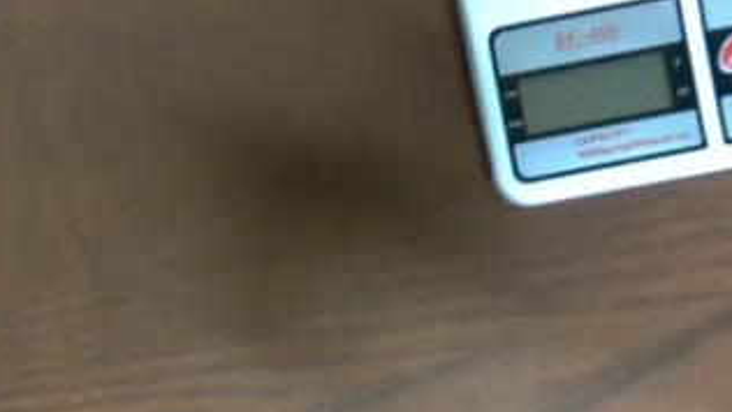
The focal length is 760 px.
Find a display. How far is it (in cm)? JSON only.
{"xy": [617, 89], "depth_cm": 26.1}
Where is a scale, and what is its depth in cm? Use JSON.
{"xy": [696, 33], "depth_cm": 25.9}
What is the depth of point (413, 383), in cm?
27.3
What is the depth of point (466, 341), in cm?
27.3
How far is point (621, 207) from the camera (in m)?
0.274
